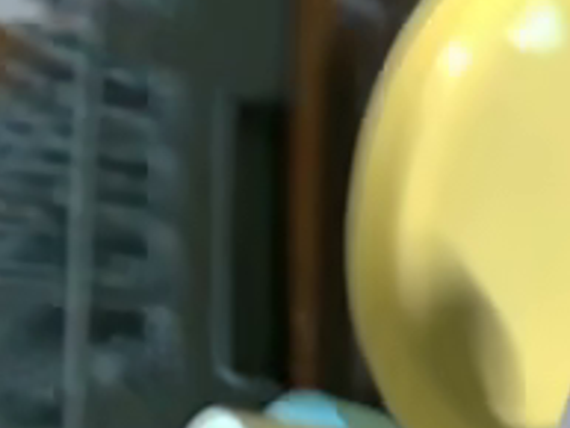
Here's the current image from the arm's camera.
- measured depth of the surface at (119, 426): 0.453 metres
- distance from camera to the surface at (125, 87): 0.501 metres
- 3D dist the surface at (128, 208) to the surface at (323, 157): 0.095 metres
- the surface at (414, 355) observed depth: 0.362 metres
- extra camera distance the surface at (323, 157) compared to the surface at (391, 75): 0.088 metres
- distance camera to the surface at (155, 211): 0.490 metres
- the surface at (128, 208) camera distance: 0.486 metres
